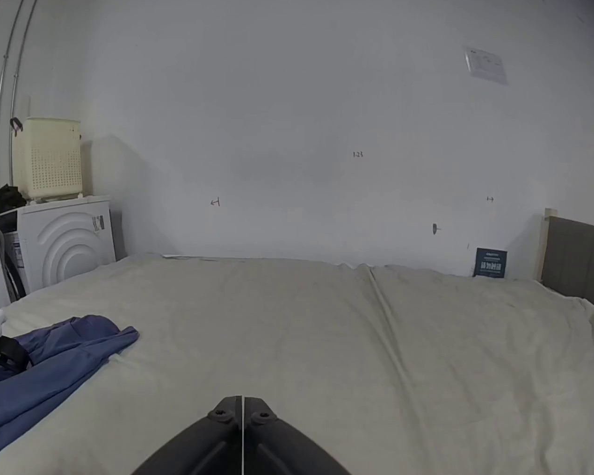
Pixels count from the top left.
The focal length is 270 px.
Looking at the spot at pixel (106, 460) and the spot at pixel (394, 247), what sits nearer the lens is the spot at pixel (106, 460).
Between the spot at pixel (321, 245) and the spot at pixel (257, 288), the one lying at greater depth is the spot at pixel (321, 245).
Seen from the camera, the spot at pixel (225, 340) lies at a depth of 0.456 metres.
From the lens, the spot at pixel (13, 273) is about 0.633 metres away.
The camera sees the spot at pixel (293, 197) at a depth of 1.149 metres.
